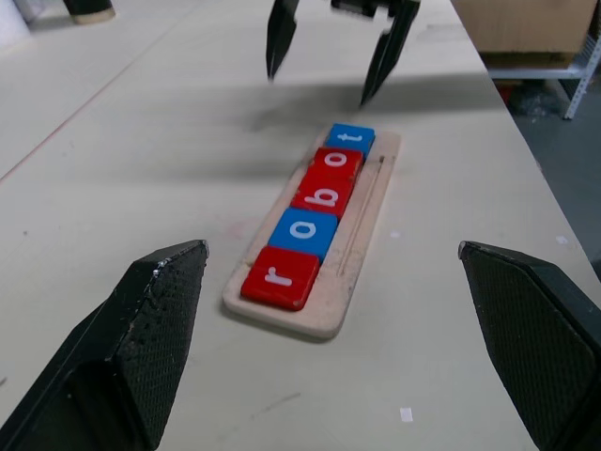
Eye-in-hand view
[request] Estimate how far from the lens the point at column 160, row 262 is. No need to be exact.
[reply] 3in
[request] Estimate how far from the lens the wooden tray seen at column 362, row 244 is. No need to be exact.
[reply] 8in
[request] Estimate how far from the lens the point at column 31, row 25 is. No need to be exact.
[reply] 24in
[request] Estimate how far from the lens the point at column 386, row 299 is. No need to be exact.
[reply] 7in
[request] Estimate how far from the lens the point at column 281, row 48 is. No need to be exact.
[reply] 11in
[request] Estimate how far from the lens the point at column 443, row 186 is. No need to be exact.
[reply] 9in
